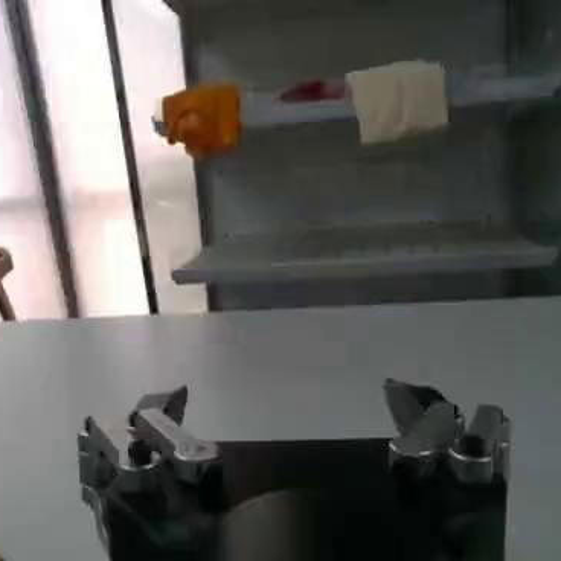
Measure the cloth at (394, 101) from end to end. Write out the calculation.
Real size ≈ 18.9 cm
Edges: (356, 109), (445, 91)
Size in the image = sqrt((445 - 356)^2 + (109 - 91)^2) = 91 px
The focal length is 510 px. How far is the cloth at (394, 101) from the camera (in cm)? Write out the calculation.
Distance = focal length * real size / size in the image = 510 * 18.9 / 91 = 105.9 cm
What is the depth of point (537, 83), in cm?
104.8
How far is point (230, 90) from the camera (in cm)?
114.5
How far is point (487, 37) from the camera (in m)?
1.354
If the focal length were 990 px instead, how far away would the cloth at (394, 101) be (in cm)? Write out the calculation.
Distance = focal length * real size / size in the image = 990 * 18.9 / 91 = 205.6 cm
